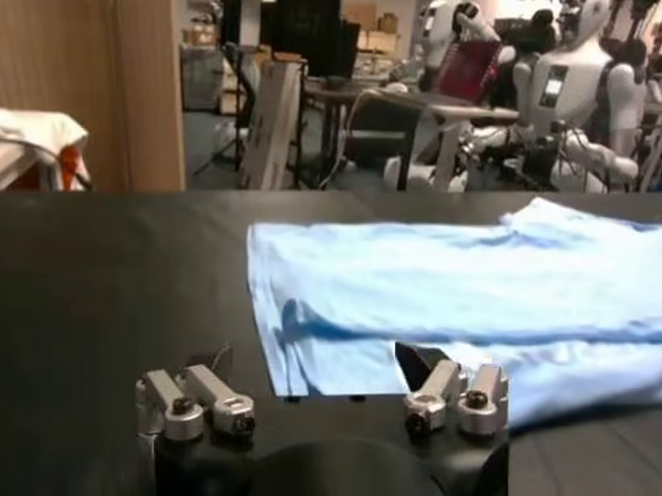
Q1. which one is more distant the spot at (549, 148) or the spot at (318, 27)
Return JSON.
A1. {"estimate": "spot at (318, 27)"}

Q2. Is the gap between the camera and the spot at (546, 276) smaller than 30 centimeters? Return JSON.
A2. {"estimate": false}

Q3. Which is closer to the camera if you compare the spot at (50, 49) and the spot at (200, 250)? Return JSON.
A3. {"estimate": "spot at (200, 250)"}

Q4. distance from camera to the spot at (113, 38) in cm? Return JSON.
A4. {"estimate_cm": 156}

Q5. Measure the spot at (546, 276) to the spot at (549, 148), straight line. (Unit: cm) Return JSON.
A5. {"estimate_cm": 129}

